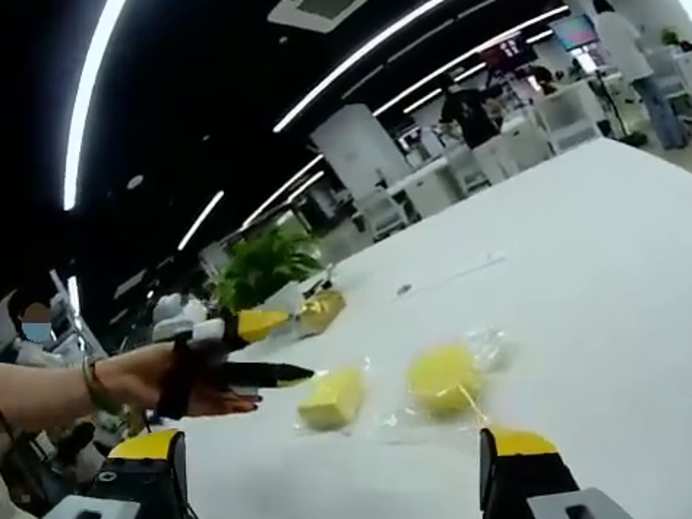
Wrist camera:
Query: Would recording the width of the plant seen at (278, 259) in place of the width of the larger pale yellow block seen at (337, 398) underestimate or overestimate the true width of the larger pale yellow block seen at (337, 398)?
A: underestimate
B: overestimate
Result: B
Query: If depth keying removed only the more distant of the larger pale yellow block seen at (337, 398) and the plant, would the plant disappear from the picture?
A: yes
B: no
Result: A
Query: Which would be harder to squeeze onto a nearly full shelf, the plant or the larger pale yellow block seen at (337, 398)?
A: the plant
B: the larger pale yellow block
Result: A
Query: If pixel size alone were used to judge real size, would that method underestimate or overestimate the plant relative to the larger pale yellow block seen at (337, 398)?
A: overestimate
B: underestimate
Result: B
